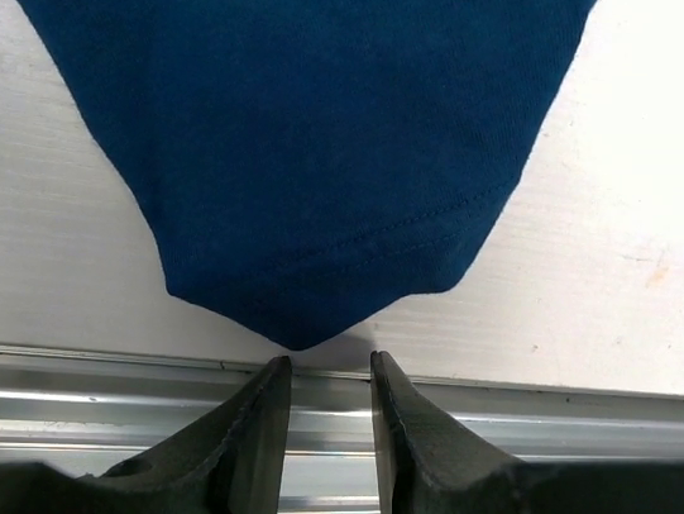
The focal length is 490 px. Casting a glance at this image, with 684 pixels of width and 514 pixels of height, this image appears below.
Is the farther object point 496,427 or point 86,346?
point 496,427

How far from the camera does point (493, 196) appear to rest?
120 mm

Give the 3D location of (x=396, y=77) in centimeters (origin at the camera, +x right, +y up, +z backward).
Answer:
(1.1, 3.7, -10.5)

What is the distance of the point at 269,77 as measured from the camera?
0.333 feet

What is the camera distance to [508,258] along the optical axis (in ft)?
0.469

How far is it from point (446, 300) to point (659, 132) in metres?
0.075

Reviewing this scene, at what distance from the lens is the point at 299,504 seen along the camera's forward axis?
6.49 inches

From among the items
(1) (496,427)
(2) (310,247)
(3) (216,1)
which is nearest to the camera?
(3) (216,1)

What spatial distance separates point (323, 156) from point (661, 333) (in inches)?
5.49

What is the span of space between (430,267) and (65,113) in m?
0.090

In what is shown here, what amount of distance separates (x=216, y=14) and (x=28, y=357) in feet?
0.323

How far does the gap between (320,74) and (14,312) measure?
95 mm

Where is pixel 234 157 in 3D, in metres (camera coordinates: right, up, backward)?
(-0.023, 0.021, -0.108)

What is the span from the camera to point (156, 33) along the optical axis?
3.76 inches

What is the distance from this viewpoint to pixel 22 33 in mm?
100

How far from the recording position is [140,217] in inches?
4.70

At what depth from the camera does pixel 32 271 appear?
12.0cm

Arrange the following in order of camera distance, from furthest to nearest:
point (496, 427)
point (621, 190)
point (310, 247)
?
point (496, 427), point (621, 190), point (310, 247)

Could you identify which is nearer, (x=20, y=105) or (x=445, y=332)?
(x=20, y=105)

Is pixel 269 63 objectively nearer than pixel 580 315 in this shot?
Yes

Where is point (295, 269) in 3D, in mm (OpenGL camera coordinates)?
(-11, -3, -117)

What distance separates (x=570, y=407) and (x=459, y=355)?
56 mm

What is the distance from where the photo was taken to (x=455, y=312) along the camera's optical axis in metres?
0.148
